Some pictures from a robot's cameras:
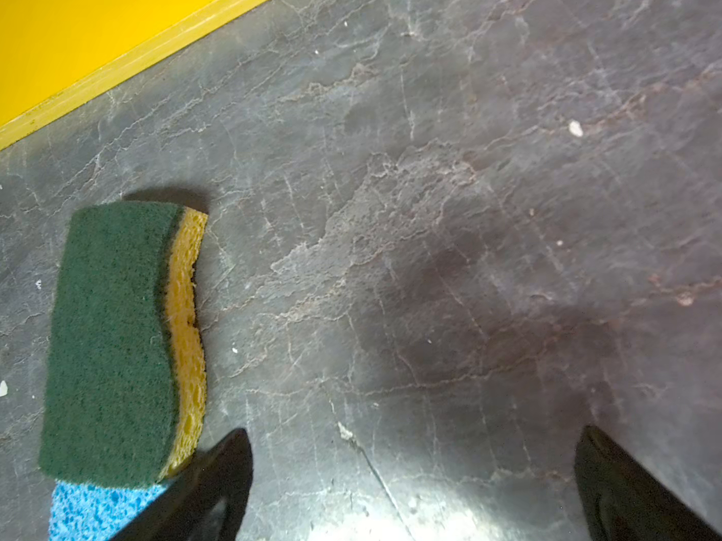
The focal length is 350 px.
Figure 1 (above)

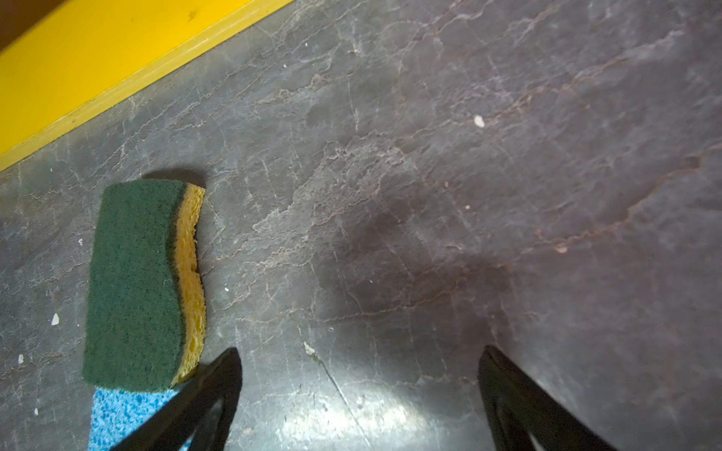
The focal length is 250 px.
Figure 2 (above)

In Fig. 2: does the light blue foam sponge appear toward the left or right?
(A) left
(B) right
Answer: A
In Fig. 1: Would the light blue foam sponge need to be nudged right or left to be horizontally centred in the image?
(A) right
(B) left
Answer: A
